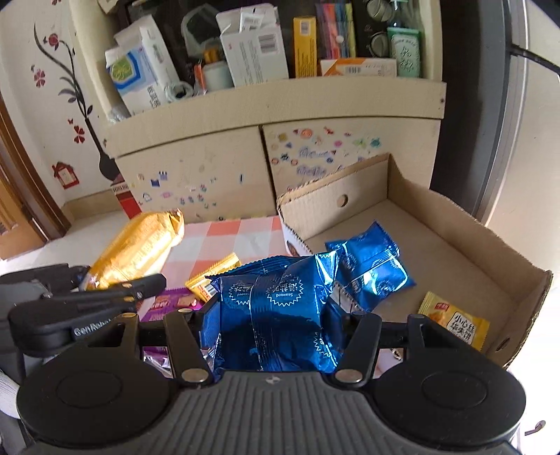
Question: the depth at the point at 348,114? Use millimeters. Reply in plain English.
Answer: The estimated depth of the point at 348,114 from the camera is 308 mm.

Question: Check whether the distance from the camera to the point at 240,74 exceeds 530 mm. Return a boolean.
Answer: false

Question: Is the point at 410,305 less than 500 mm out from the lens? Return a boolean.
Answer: true

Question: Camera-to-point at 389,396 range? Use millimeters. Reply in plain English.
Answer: The point at 389,396 sits 46 mm from the camera.

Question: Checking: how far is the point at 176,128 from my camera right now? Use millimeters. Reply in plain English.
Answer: The point at 176,128 has a depth from the camera of 339 mm.

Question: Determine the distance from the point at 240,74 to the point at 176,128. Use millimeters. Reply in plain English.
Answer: From the point at 240,74 to the point at 176,128 it is 123 mm.

